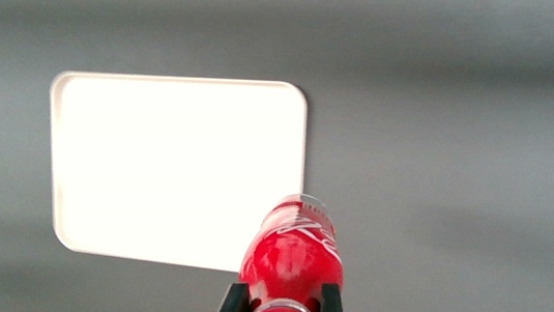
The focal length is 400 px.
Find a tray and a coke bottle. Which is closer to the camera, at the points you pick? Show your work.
Tray: pixel (174, 169), depth ≈ 56.3 cm
Coke bottle: pixel (290, 256), depth ≈ 15.6 cm
Depths: 15.6 < 56.3
Answer: coke bottle
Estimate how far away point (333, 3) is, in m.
0.503
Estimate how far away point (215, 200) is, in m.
0.559
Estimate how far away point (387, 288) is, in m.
0.536
